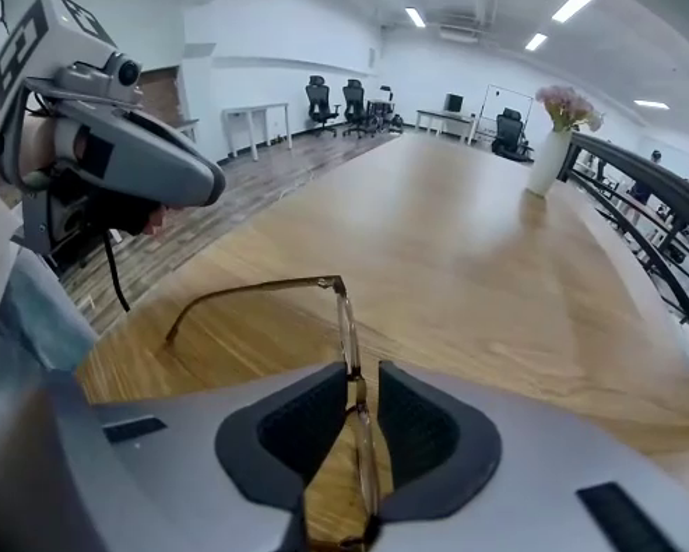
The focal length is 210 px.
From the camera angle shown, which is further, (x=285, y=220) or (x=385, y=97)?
(x=385, y=97)

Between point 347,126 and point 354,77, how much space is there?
1.284m

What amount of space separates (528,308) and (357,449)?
0.669ft

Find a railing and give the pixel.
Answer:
(661,257)

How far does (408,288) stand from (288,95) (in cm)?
420.8

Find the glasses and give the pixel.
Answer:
(345, 326)

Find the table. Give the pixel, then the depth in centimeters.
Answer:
(473, 263), 21.4 centimeters

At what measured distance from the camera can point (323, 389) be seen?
90 mm

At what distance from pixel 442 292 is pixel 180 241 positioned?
6.098 ft

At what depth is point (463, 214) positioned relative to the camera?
0.292 metres

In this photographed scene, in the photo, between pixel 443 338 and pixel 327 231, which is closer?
pixel 443 338

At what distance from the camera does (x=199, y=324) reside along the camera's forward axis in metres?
0.158

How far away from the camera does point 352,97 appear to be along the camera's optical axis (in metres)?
3.064

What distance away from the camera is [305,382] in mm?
88

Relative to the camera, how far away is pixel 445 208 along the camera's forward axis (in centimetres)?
30.1

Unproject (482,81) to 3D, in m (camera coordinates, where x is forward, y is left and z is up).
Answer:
(2.923, -2.959, 4.249)

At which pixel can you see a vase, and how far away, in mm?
(549, 158), 332 mm

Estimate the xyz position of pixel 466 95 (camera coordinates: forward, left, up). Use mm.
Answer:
(3312, -2684, 4070)

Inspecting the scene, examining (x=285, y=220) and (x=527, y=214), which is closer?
(x=285, y=220)

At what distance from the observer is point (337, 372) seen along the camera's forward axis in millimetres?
102

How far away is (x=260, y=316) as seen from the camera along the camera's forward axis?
16.7 centimetres
